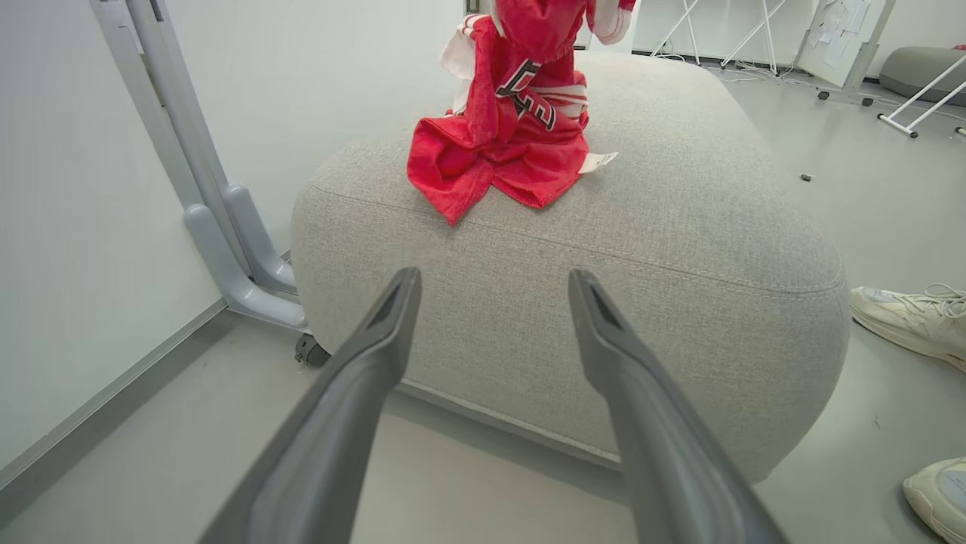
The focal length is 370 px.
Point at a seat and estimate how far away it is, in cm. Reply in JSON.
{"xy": [641, 249], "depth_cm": 28.1}
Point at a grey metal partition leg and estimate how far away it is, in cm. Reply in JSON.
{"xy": [227, 249], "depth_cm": 54.9}
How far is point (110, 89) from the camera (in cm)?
38.3
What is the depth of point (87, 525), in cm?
36.8
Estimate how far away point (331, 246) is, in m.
0.362
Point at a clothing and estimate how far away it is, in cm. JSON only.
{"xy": [513, 136], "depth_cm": 34.5}
